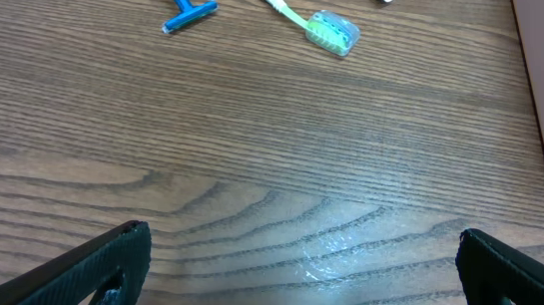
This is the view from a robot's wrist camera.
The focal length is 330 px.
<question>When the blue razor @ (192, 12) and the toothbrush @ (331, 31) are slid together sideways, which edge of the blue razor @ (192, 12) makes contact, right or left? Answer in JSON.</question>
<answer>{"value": "right"}</answer>
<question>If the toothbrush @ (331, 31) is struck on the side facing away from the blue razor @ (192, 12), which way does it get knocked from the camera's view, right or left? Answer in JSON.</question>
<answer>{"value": "left"}</answer>
